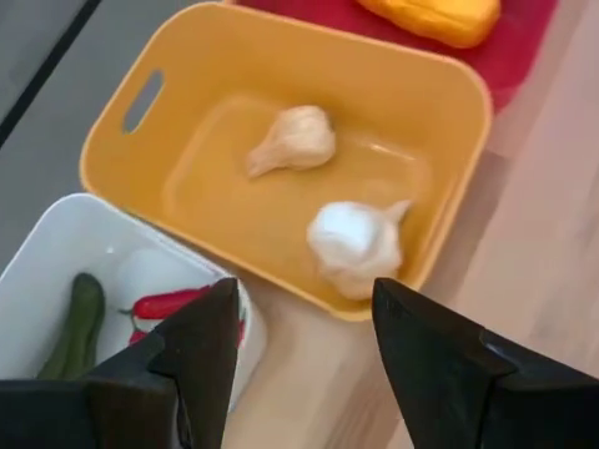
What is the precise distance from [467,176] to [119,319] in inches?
9.27

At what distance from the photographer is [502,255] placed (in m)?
0.258

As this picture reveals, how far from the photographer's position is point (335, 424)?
23.9 cm

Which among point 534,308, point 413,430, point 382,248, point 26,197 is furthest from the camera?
point 26,197

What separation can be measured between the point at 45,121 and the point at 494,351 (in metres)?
1.708

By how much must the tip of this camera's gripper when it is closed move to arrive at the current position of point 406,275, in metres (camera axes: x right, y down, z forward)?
(0.056, 0.008, 0.117)

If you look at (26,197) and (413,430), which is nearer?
(413,430)

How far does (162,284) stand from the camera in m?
0.277

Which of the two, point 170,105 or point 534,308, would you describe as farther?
point 170,105

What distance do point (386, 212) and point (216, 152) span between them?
0.439 ft

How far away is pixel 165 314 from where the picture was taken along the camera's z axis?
0.863ft

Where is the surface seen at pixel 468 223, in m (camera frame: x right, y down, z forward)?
(0.107, 0.000, 0.267)

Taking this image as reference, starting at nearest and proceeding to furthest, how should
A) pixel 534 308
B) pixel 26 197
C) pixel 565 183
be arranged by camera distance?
pixel 534 308 → pixel 565 183 → pixel 26 197

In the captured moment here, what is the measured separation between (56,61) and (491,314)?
1789mm

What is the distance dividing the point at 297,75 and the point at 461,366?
240 mm

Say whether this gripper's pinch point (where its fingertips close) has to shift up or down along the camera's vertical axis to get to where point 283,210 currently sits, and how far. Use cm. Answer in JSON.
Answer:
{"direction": "up", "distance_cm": 3.0}

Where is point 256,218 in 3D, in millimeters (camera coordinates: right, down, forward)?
(-31, -4, 285)

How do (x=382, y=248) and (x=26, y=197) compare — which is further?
(x=26, y=197)

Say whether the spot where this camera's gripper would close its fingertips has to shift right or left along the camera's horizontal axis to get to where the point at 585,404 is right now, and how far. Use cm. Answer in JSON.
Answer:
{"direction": "right", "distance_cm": 2.9}

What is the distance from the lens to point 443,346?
0.236ft

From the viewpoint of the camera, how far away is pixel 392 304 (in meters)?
0.093

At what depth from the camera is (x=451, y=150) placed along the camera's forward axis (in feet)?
0.801

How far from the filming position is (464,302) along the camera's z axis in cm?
25.2

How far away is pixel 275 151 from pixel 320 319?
114 millimetres

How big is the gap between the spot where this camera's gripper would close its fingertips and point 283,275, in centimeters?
16.0

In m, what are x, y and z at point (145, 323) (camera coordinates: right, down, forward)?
(-0.106, 0.068, 0.268)

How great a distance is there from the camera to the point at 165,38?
0.832 ft
